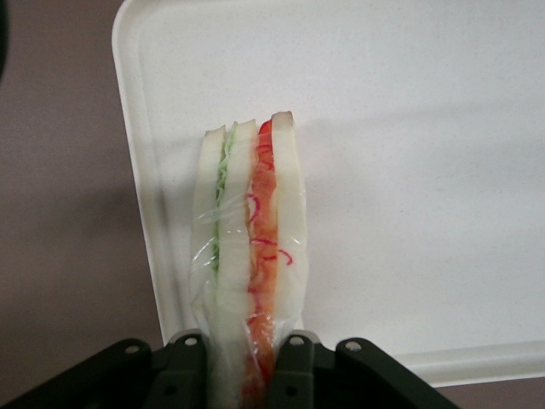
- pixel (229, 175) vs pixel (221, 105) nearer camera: pixel (229, 175)
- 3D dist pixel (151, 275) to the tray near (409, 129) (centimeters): 18.9
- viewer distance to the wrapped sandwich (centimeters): 13.2
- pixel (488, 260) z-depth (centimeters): 22.1
